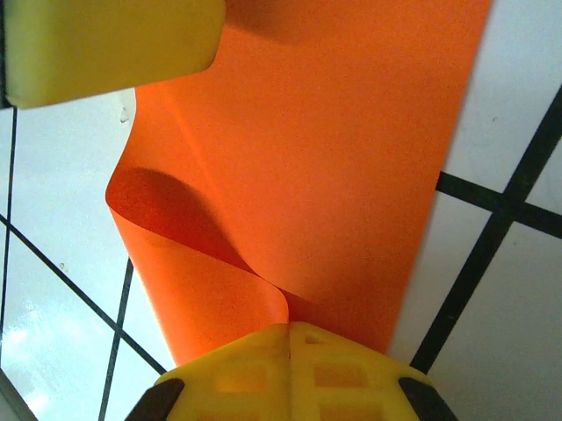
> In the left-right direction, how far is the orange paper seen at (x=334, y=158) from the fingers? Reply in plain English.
Roughly 0.4 in right for the orange paper seen at (x=334, y=158).
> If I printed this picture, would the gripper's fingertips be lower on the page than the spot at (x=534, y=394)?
No.
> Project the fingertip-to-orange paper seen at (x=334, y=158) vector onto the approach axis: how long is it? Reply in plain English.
Still 0.5 in.
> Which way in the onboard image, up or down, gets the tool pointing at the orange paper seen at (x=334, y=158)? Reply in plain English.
Up, in the camera frame.
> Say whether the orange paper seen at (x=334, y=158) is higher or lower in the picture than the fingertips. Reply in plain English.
The orange paper seen at (x=334, y=158) is higher in the picture.
